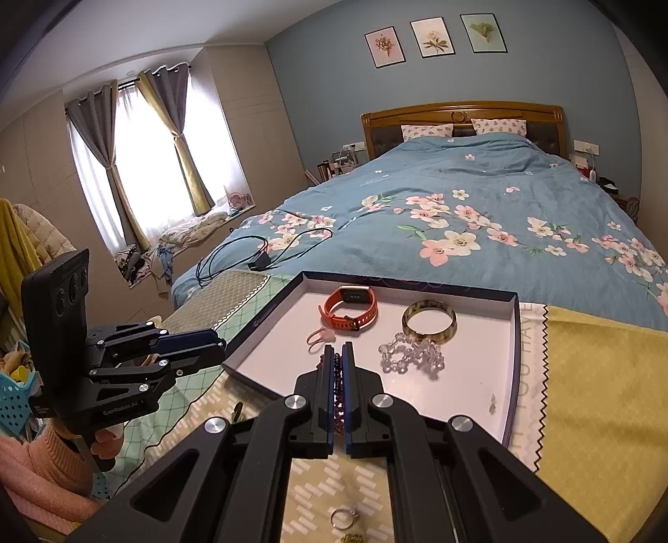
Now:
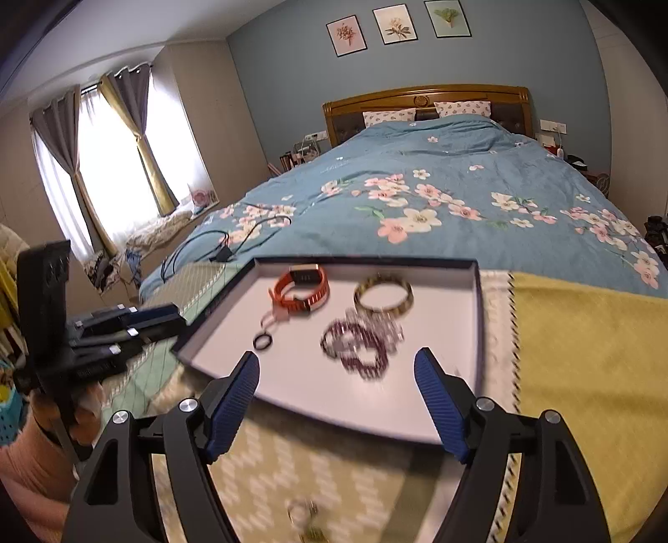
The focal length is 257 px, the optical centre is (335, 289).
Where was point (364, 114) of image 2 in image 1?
[403, 127]
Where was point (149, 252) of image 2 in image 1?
[182, 249]
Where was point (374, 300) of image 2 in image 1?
[420, 325]
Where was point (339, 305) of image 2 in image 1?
[387, 327]
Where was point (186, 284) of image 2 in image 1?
[228, 290]
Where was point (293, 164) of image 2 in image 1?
[330, 173]
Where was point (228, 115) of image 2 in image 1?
[267, 120]
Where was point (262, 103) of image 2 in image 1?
[301, 110]
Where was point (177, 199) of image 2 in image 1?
[213, 199]
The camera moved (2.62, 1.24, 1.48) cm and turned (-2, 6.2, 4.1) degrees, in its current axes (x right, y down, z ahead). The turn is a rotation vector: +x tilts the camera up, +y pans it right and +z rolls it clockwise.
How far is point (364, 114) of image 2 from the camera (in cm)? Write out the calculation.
In image 1: (403, 127)
Lens distortion: too large to triangulate
Depth ≈ 176.5 cm
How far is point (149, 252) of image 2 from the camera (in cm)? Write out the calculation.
In image 1: (182, 249)
Lens distortion: too large to triangulate
Depth ≈ 170.3 cm
